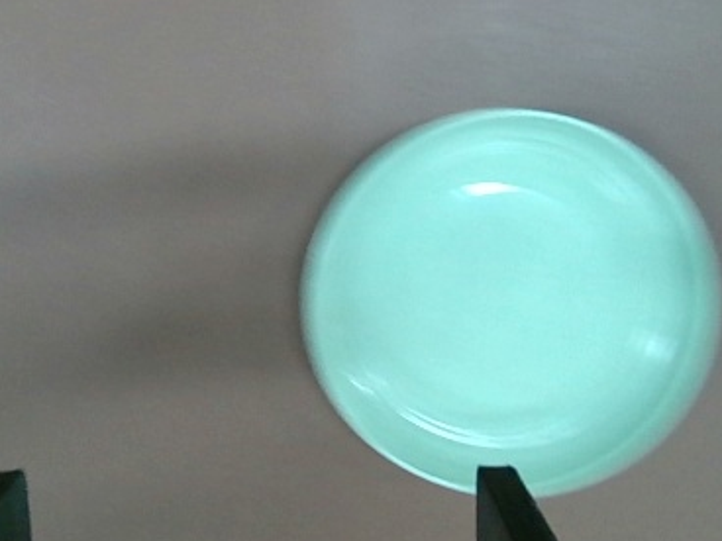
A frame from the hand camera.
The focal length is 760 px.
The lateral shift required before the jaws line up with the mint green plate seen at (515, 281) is 12.2 cm to the right.
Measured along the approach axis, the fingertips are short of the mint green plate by 22.8 cm.
